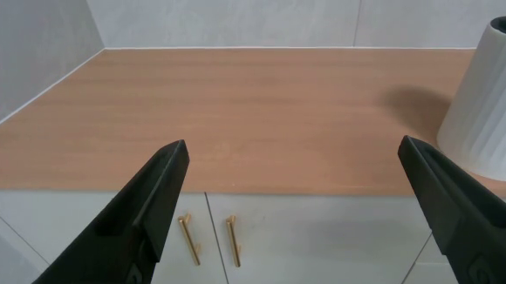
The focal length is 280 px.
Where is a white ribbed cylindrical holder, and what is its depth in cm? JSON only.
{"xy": [496, 130], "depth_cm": 37.9}
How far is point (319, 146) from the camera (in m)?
0.49
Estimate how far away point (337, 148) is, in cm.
48.2
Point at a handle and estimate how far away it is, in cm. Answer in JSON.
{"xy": [184, 219], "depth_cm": 46.4}
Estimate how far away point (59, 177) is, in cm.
43.4
